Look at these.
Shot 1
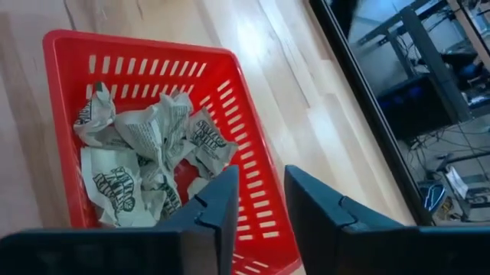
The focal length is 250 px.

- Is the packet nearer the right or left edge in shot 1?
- left
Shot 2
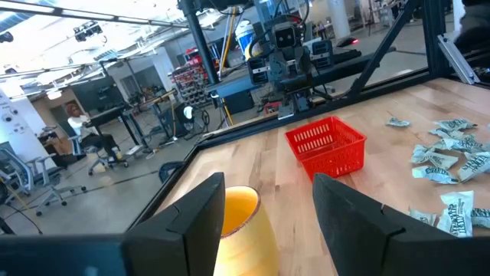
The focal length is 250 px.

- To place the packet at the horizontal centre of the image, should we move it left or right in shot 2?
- left
